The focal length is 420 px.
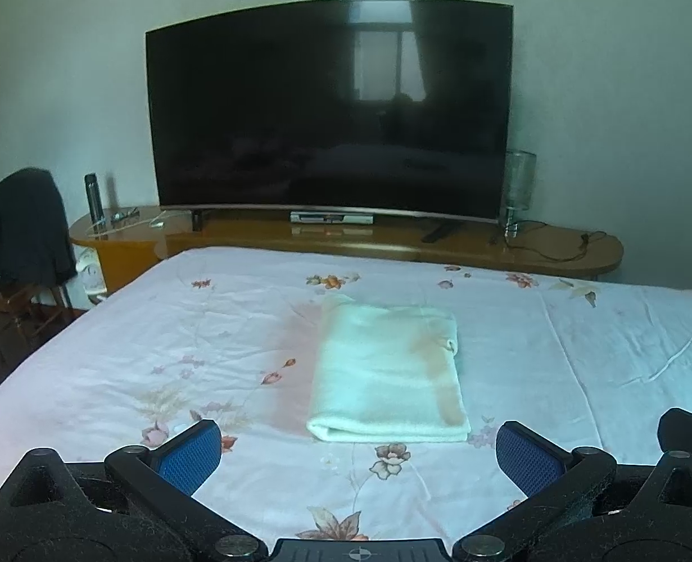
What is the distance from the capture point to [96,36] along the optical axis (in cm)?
140.7

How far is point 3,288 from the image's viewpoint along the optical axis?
1.724 metres

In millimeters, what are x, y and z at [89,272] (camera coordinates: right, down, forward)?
(-1071, -58, 1529)

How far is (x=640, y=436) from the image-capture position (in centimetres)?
40.7

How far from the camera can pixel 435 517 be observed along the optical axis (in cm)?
34.1

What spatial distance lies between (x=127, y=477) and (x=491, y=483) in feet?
1.282

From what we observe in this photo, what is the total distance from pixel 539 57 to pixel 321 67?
0.750 metres

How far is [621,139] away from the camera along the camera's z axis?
1241mm

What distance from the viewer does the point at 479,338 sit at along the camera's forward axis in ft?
2.043

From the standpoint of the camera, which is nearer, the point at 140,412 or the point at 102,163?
the point at 140,412

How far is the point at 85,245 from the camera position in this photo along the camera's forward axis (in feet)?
4.694

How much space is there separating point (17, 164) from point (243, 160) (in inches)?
62.83

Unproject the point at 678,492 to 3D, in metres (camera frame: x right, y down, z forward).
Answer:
(0.079, 0.048, 0.066)

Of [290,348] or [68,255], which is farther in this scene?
[68,255]

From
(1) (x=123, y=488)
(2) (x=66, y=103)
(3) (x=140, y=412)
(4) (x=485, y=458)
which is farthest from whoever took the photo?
(2) (x=66, y=103)

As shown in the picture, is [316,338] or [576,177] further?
[576,177]

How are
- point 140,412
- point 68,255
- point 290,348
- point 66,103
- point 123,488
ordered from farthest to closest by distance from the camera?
point 68,255
point 66,103
point 290,348
point 140,412
point 123,488

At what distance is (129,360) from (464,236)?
104.3cm

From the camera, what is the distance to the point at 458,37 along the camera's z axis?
1.033 metres

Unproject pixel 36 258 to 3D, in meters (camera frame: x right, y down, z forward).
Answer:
(-1.577, -0.159, 1.723)

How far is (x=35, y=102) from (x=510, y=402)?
238.9cm

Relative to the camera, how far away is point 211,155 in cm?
133.2

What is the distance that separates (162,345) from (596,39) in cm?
159.7
